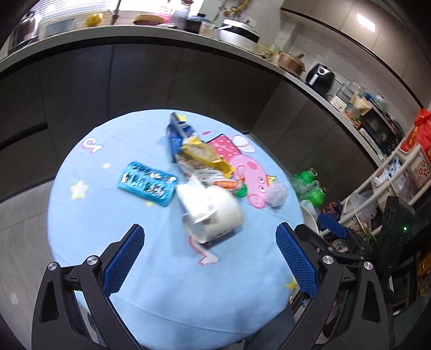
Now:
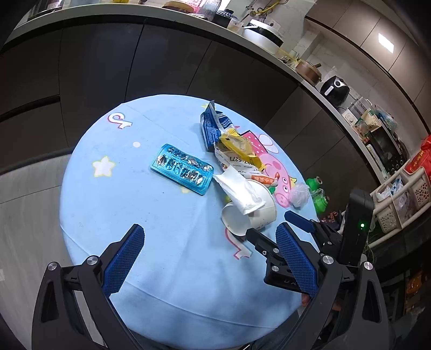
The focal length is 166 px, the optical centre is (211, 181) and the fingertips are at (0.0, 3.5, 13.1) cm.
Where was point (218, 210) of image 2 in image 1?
[181, 220]
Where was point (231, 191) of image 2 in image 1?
[185, 201]
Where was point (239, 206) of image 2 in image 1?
[190, 215]
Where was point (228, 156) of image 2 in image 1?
[192, 164]
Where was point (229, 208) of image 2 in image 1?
[186, 217]
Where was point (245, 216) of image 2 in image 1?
[197, 224]
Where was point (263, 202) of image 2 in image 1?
[214, 210]
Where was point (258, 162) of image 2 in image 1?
[226, 166]
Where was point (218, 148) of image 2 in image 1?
[181, 158]
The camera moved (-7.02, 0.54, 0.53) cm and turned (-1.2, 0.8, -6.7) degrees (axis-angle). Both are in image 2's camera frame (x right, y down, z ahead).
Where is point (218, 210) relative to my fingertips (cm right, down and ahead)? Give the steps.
Same point in image 1: (181, 220)
Lens distortion: small
Without the rotation = (181, 220) rotated by (1.2, -0.8, 6.7) degrees = (175, 213)
Parallax in x = 175 - 218 = -43 px
Pixels from centre = 175 - 211 = -36 px
Depth = (focal length * move right - pixels from centre * move ahead) / parallax = (166 * (-7.02) - (-36) * 0.53) / (-43) = (-1165.32 - (-19.08)) / (-43) = -1146.24 / (-43) = 26.7 cm
Right of the camera ~ 1.2 cm
Down from the camera ~ 4.8 cm
Offset = (right, down, depth) - fingertips = (1.2, 4.8, 26.7) - (0.0, 3.5, 13.1) = (1.2, 1.3, 13.6) cm
Between the fingers? no
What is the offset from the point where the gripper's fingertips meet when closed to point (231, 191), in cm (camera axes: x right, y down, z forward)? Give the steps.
Same point in image 1: (185, 201)
Lens distortion: small
Without the rotation = (185, 201) rotated by (1.2, -0.8, 6.7) degrees = (181, 194)
Parallax in x = 181 - 231 = -50 px
Pixels from centre = 181 - 211 = -30 px
Depth = (focal length * move right - pixels from centre * move ahead) / parallax = (166 * (-7.02) - (-30) * 0.53) / (-50) = (-1165.32 - (-15.9)) / (-50) = -1149.42 / (-50) = 23.0 cm
Right of the camera = (x - centre x) * depth / focal length = (231 - 211) * 23.0 / 166 = 2.8 cm
Down from the camera = (y - centre y) * depth / focal length = (191 - 181) * 23.0 / 166 = 1.4 cm
Offset = (right, down, depth) - fingertips = (2.8, 1.4, 23.0) - (0.0, 3.5, 13.1) = (2.8, -2.1, 9.9) cm
Between the fingers? no
